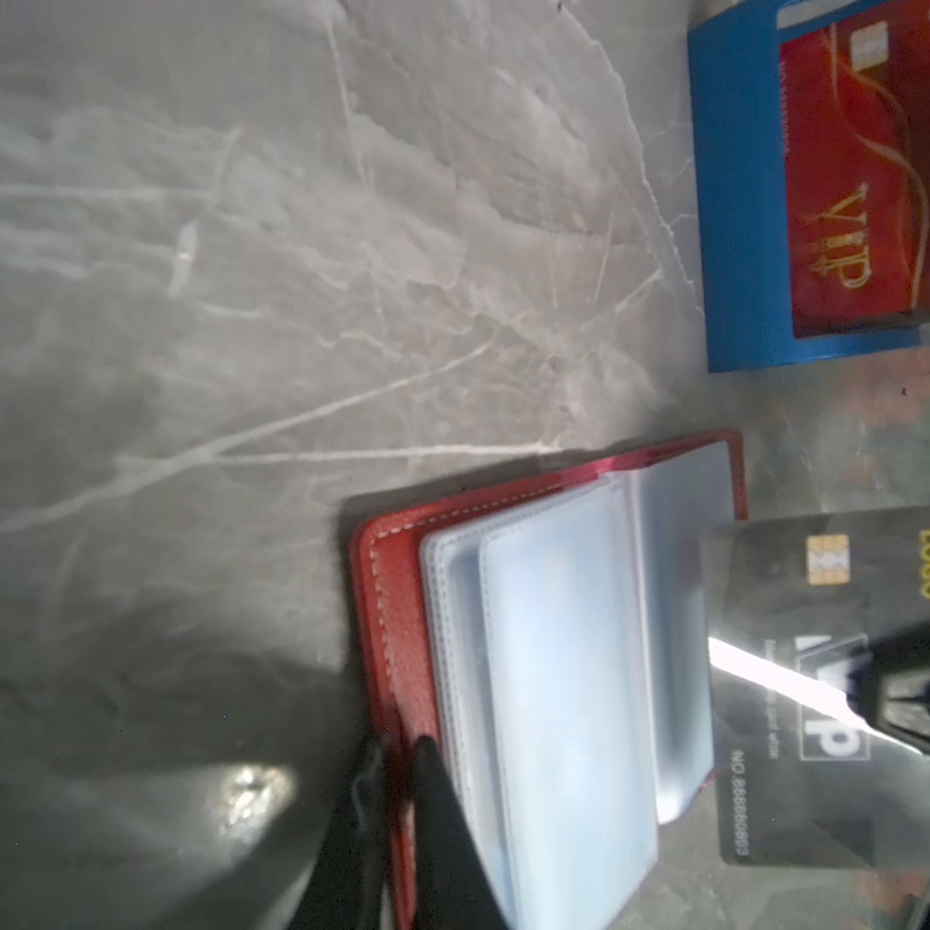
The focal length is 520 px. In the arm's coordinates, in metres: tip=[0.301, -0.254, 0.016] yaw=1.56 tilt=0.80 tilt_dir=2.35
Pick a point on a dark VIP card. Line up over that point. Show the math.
Dark VIP card: at (828, 796)
Spot straight below the gripper: (406, 759)
Error right in the image ≈ 0.103 m
Error up in the image ≈ -0.024 m
Image right, in the arm's axes = (cos(yaw), sin(yaw)) = (cos(1.56), sin(1.56)) = (0.011, 1.000)
Image up, in the arm's axes = (-sin(yaw), cos(yaw)) = (-1.000, 0.011)
Move = error right × image right + error up × image up = 0.103 × (0.011, 1.000) + (-0.024) × (-1.000, 0.011) = (0.025, 0.103) m
Goal = tip + move = (0.301, -0.254) + (0.025, 0.103) = (0.326, -0.151) m
Distance to move = √(0.025² + 0.103²) = 0.106 m
Lined up already (within 0.02 m)? 0.106 ≥ 0.02, so no
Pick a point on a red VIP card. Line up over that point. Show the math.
Red VIP card: at (890, 75)
Spot straight below the gripper: (406, 759)
Error right in the image ≈ 0.145 m
Error up in the image ≈ 0.162 m
Image right, in the arm's axes = (cos(yaw), sin(yaw)) = (cos(1.56), sin(1.56)) = (0.011, 1.000)
Image up, in the arm's axes = (-sin(yaw), cos(yaw)) = (-1.000, 0.011)
Move = error right × image right + error up × image up = 0.145 × (0.011, 1.000) + 0.162 × (-1.000, 0.011) = (-0.160, 0.147) m
Goal = tip + move = (0.301, -0.254) + (-0.160, 0.147) = (0.141, -0.107) m
Distance to move = √((-0.160)² + 0.147²) = 0.217 m
Lined up already (within 0.02 m)? 0.217 ≥ 0.02, so no
